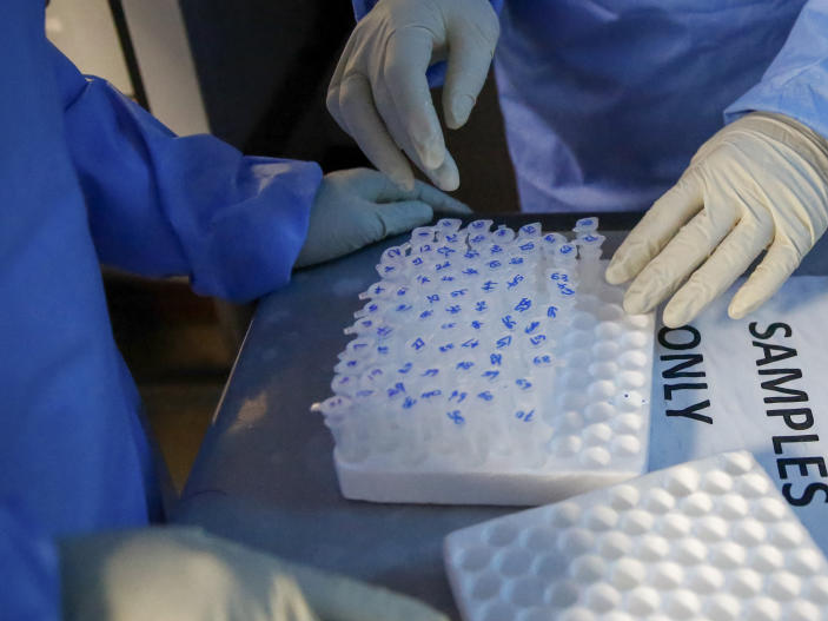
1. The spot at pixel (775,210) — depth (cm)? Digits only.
73
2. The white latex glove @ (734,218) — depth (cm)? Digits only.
74
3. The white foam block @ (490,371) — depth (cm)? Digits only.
65
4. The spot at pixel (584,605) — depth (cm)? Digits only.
56
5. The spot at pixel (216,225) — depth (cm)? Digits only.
77
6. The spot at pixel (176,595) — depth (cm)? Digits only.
48
